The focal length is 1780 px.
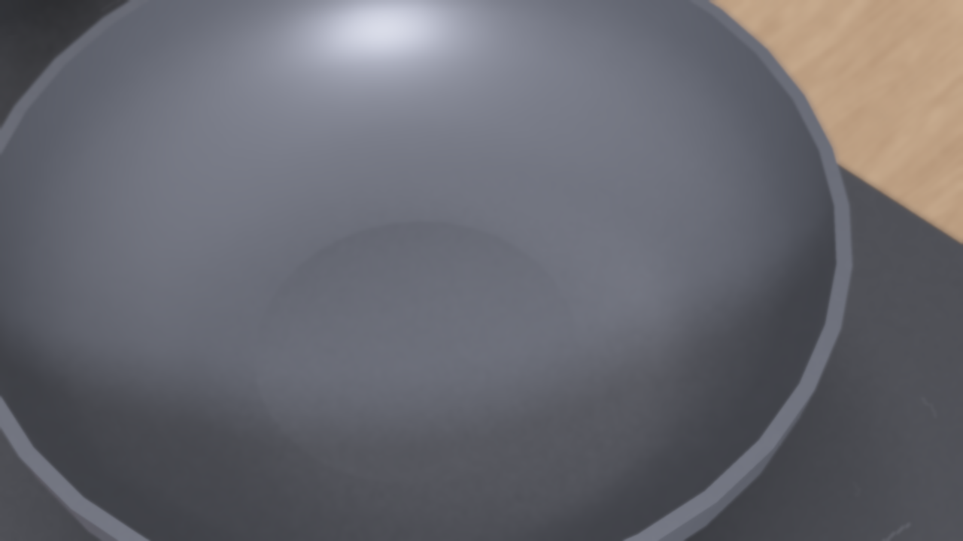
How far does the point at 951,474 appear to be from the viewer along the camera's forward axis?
371 millimetres

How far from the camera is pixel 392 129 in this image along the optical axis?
0.42 metres

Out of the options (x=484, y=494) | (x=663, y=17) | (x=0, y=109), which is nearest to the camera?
(x=484, y=494)

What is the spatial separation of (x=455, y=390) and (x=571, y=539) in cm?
4.9

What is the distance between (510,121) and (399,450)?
0.292ft

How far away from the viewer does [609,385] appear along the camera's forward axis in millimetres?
381

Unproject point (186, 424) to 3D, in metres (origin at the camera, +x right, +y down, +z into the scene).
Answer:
(-0.062, 0.032, 0.374)

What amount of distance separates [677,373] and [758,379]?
2.4 cm

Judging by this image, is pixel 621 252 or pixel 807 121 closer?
pixel 807 121

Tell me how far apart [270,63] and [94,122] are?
0.04 m

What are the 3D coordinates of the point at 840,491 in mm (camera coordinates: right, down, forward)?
(74, 46, 369)

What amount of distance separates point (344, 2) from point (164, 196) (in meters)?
0.06

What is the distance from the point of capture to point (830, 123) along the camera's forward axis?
1.56 meters

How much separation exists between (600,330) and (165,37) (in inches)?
4.64

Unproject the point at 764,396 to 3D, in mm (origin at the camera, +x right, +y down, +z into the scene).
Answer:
(56, 25, 351)

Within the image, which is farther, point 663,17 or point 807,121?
point 663,17

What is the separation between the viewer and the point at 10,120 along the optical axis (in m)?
0.37

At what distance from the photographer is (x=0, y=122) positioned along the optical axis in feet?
1.44

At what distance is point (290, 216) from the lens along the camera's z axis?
412mm

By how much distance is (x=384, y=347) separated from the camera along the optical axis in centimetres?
38.9

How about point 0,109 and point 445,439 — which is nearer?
point 445,439

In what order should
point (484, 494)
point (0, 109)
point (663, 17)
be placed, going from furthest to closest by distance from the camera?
point (0, 109) → point (663, 17) → point (484, 494)

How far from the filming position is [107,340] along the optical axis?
1.241 feet
